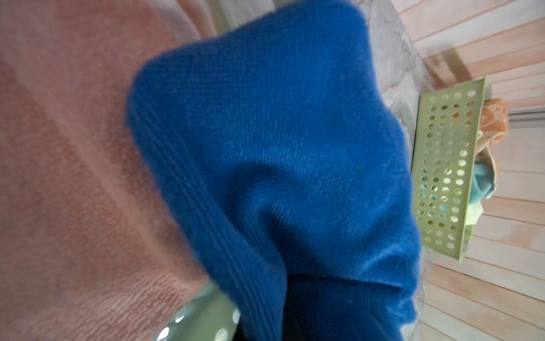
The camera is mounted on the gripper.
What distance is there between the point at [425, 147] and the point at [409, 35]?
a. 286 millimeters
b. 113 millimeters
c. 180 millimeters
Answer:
c. 180 millimeters
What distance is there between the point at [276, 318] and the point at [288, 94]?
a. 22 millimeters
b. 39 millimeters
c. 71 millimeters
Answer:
c. 71 millimeters
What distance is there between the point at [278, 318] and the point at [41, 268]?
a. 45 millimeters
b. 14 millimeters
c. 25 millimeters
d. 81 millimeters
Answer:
d. 81 millimeters
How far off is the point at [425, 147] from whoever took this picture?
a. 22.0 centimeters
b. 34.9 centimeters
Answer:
b. 34.9 centimeters
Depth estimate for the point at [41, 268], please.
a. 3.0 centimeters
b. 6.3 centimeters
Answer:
b. 6.3 centimeters
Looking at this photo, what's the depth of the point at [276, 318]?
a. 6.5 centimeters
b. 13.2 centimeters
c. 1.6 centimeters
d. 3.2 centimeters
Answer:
a. 6.5 centimeters
